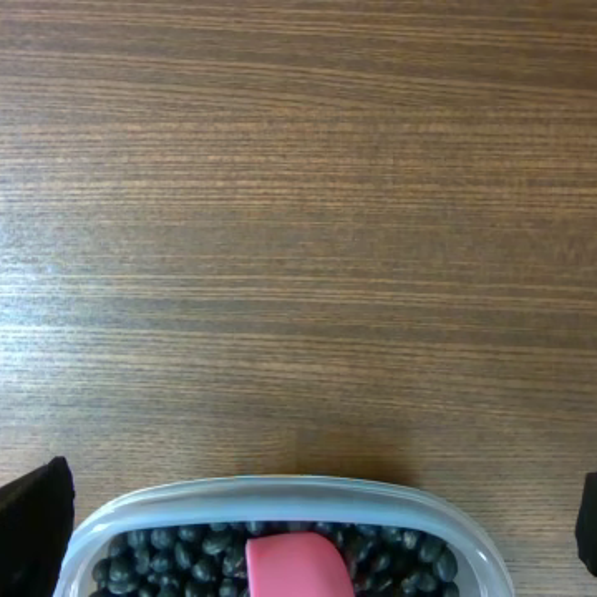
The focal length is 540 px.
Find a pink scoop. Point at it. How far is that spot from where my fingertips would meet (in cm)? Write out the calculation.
Where the fingertips would meet: at (333, 495), depth: about 9.5 cm
Pink scoop: at (297, 569), depth: about 18.7 cm
Ahead = object depth - fingertip depth = 18.7 - 9.5 = 9.2 cm
Right of the fingertips: about -1.3 cm
Down from the fingertips: about 6.0 cm
Distance = sqrt(ahead^2 + right^2 + down^2) = sqrt(9.2^2 + (-1.3)^2 + 6.0^2) = 11.1 cm
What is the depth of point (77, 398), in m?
0.252
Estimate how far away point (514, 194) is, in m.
0.246
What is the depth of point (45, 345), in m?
0.253
